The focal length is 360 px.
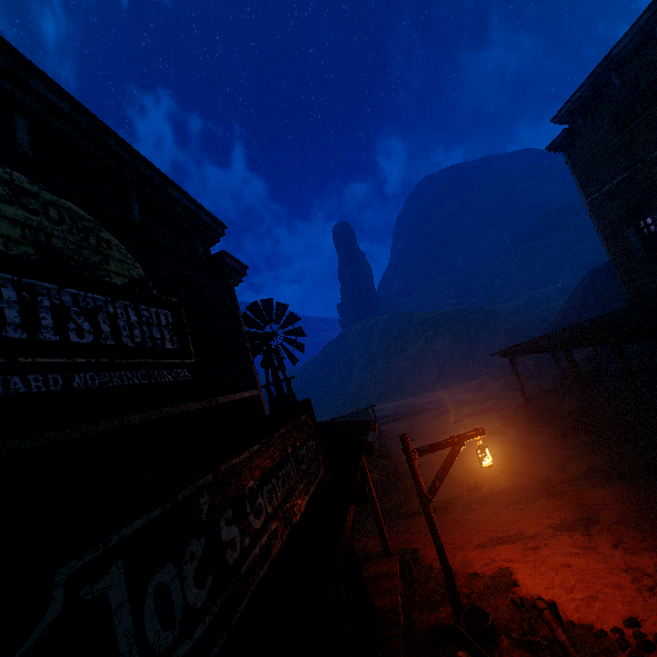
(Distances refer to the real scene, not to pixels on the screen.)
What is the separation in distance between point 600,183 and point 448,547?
1501cm

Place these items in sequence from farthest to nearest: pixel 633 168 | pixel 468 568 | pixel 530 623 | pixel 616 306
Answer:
pixel 616 306 > pixel 633 168 > pixel 468 568 > pixel 530 623

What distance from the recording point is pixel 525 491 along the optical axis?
10687mm

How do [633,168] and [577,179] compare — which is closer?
[633,168]

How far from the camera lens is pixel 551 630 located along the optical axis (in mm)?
4749

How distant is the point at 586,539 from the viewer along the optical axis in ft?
25.3

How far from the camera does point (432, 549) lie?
29.9ft

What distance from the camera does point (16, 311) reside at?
3.20 m

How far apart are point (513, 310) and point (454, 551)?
5334 cm

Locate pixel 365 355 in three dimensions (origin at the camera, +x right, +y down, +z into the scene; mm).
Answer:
(6360, 4546, 60749)

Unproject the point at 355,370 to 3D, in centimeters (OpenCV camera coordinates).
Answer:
(476, 736, 6216)

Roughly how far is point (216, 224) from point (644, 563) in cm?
1074

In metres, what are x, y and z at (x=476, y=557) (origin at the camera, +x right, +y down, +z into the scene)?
(3.44, 5.30, 8.30)

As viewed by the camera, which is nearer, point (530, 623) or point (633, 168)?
point (530, 623)

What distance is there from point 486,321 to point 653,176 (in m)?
41.3

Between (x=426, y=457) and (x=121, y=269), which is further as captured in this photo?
(x=426, y=457)

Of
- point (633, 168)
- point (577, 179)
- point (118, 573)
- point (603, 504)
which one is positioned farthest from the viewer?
point (577, 179)

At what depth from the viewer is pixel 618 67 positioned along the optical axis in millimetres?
12324

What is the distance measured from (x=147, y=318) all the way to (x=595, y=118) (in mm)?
17675

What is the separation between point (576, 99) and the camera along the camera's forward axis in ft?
45.9

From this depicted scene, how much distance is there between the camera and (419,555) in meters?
9.00

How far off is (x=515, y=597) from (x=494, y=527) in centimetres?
269

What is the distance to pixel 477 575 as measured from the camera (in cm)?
761
